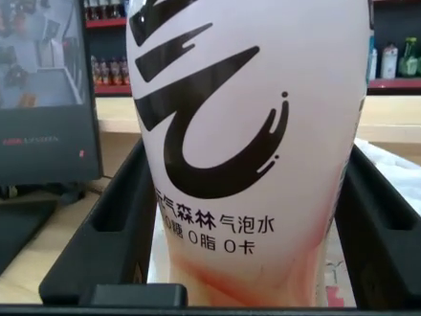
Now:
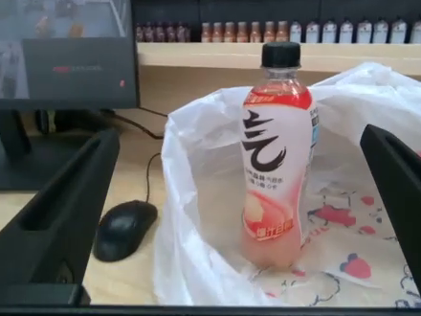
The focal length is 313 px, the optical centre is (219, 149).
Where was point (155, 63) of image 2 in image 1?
[117, 130]
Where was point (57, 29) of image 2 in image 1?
[7, 99]
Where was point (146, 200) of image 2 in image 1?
hidden
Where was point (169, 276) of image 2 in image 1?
out of view
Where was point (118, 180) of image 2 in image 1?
hidden
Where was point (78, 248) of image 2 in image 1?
on the gripper
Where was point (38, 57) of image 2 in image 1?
out of view
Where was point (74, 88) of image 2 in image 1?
[28, 162]
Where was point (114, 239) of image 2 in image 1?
out of view
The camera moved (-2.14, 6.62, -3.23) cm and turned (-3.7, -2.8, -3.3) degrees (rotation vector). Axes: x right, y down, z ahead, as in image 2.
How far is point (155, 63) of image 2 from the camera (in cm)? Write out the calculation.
In image 1: (117, 130)
Lens distortion: small
Without the rotation = (117, 130) rotated by (3.7, 2.8, 3.3) degrees = (135, 105)
Parallax in y = 105 - 63 = 42 px
Pixels from centre = 105 - 149 = -44 px
Depth = (focal length · move down - pixels from centre · move ahead) / parallax = (313 · 6.62 - (-44) · (-3.23)) / 42 = (2072.06 - 142.12) / 42 = 1929.94 / 42 = 46.0 cm
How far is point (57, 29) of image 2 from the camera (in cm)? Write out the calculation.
In image 1: (7, 99)
Lens distortion: small
Without the rotation = (7, 99) rotated by (3.7, 2.8, 3.3) degrees = (30, 68)
Parallax in y = 68 - 29 = 39 px
Pixels from centre = 68 - 149 = -81 px
Depth = (focal length · move down - pixels from centre · move ahead) / parallax = (313 · 6.62 - (-81) · (-3.23)) / 39 = (2072.06 - 261.63) / 39 = 1810.43 / 39 = 46.4 cm
